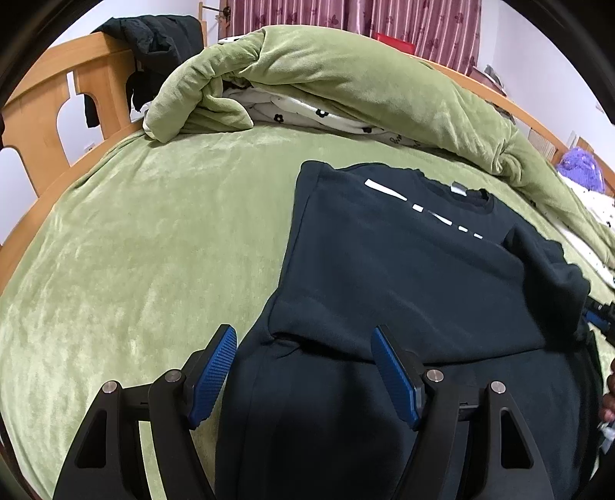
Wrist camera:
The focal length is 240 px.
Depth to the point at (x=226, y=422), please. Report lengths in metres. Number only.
0.120
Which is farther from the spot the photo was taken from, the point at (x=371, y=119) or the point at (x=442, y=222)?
point at (x=371, y=119)
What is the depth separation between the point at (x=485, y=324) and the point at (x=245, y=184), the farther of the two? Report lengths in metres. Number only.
0.131
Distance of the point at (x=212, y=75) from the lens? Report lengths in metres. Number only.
0.345
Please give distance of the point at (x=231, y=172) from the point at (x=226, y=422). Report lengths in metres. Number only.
0.328
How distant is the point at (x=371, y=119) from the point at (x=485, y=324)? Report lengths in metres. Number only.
0.431
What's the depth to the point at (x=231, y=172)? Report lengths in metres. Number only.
0.330
